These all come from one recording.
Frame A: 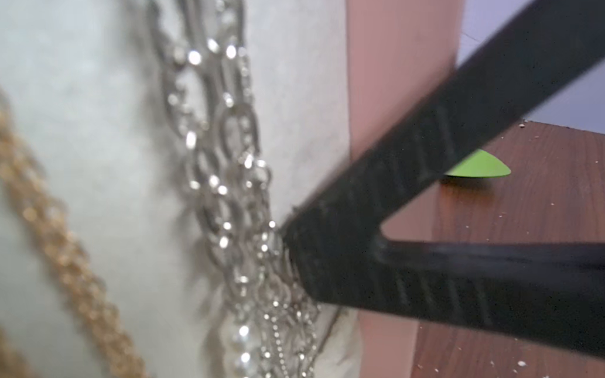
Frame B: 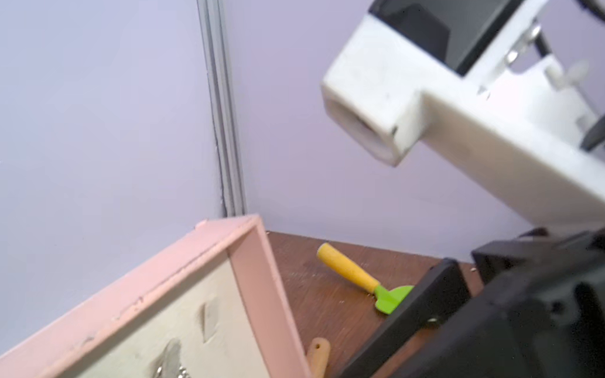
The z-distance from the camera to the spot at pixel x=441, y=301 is 0.160 meters.
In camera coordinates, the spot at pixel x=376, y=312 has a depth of 0.469 meters.
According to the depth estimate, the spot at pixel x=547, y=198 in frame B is 0.116 meters from the camera.
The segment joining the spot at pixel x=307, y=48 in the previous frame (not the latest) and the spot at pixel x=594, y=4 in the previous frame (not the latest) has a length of 0.044 meters.
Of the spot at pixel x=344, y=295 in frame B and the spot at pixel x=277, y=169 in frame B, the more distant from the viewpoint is the spot at pixel x=277, y=169 in frame B.
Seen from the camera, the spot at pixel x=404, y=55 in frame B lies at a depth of 0.119 meters.
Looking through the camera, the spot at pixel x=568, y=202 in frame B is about 0.110 meters away.
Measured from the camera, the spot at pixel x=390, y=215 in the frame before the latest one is 0.073 meters away.
